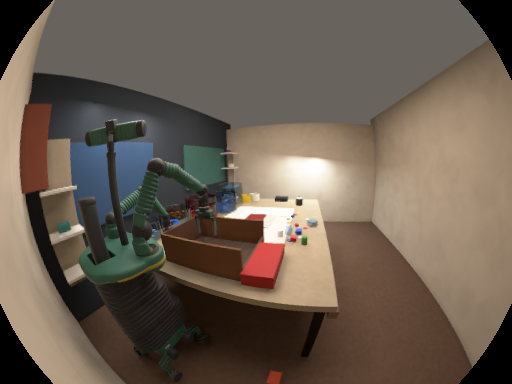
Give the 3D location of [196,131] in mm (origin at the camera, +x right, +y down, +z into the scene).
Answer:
(-1176, -1195, 3036)

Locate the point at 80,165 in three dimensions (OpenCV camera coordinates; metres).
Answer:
(-1.765, -0.266, 1.011)

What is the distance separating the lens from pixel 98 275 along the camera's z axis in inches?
16.62

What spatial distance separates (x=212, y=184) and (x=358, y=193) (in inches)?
136.73

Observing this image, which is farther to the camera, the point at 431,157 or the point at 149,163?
the point at 431,157

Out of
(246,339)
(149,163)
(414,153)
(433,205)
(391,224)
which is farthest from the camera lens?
(391,224)

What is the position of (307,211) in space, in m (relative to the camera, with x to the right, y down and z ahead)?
(0.755, 0.286, 2.377)

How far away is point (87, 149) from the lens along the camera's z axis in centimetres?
107.1

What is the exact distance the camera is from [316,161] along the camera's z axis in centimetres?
374.2

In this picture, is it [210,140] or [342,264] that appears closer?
[342,264]

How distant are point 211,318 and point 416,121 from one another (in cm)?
361.9

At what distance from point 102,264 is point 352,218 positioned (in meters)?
4.48

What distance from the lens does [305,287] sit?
33.82 inches

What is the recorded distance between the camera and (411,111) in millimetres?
1560

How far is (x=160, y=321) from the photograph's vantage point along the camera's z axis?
725mm

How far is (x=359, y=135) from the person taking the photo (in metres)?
3.31

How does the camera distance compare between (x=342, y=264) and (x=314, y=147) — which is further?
(x=314, y=147)

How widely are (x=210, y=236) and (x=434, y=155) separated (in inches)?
113.02

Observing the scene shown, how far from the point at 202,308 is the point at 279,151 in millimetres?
3554

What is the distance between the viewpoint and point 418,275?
1337 millimetres

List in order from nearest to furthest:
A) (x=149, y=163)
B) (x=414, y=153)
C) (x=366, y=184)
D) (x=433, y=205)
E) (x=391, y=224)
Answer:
(x=149, y=163)
(x=433, y=205)
(x=414, y=153)
(x=391, y=224)
(x=366, y=184)

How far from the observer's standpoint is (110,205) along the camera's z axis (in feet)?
4.60

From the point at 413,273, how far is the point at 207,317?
2714 millimetres
